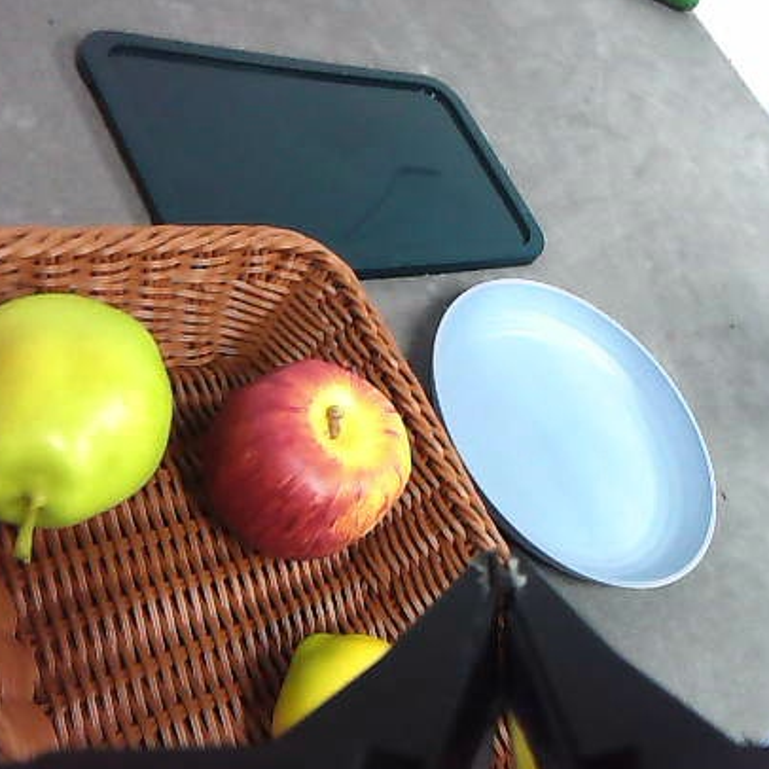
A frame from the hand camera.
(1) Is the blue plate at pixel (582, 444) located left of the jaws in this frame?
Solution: No
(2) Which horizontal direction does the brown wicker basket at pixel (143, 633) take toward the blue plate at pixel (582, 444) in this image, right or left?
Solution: Right
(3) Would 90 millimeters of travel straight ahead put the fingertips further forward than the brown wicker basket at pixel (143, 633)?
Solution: No
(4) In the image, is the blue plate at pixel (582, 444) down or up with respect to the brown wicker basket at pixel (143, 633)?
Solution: Up
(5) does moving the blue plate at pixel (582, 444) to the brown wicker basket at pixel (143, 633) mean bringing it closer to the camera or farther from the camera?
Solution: Closer
